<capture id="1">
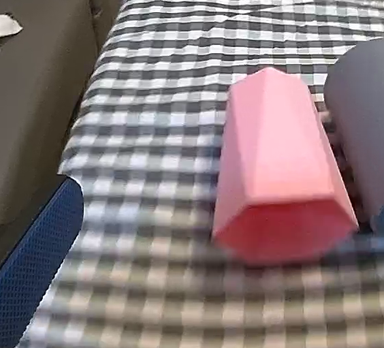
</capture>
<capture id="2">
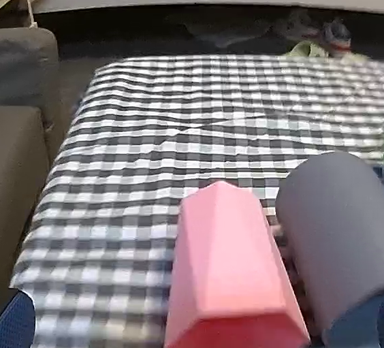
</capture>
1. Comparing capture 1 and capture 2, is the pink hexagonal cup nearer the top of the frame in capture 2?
No
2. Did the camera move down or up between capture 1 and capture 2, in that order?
Up
